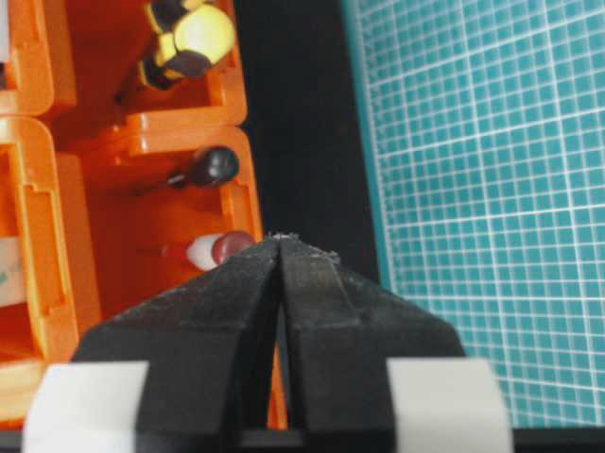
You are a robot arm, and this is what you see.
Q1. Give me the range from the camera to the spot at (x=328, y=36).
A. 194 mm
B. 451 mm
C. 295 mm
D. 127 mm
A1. B

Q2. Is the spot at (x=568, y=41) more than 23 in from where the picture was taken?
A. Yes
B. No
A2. B

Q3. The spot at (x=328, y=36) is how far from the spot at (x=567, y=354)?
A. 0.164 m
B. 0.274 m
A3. B

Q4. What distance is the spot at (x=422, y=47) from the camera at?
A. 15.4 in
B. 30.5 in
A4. A

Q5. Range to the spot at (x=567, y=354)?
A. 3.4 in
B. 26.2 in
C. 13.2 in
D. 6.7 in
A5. C

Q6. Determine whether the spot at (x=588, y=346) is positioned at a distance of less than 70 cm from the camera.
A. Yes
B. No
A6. A

